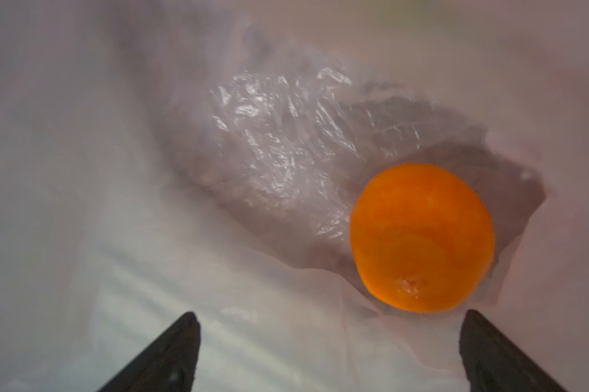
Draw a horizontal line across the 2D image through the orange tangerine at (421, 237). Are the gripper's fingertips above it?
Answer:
No
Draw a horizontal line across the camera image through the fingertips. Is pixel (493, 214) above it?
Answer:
Yes
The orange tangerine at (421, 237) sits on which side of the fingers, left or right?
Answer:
Right
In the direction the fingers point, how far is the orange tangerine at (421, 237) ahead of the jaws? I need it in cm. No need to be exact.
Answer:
3 cm
